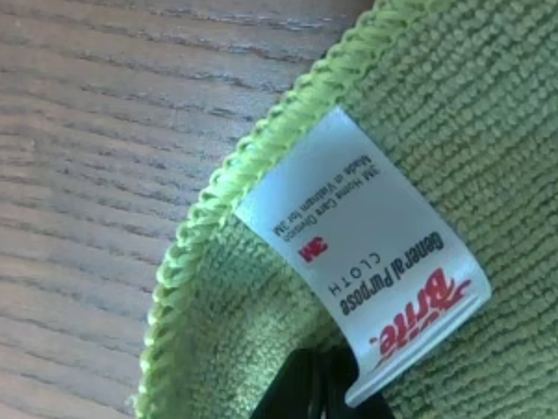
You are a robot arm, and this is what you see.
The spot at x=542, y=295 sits 7.7 centimeters from the camera.
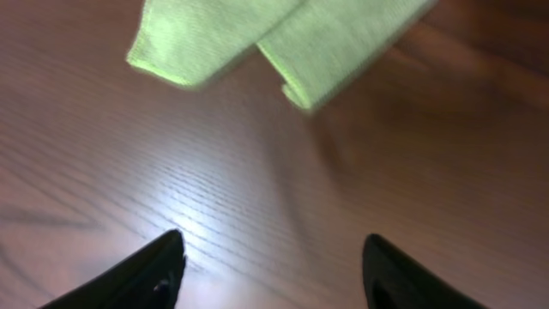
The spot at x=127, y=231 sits 20.1 centimeters from the camera.
